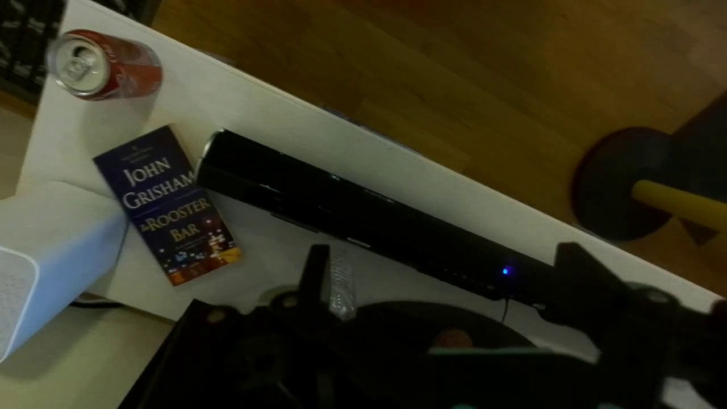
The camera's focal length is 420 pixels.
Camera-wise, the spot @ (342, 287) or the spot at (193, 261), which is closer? The spot @ (342, 287).
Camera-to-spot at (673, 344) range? Approx. 90 millimetres.
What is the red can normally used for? It is normally used to hold a drink.
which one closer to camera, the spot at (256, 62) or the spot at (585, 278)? The spot at (585, 278).
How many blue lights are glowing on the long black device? One
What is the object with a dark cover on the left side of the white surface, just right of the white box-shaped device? A book
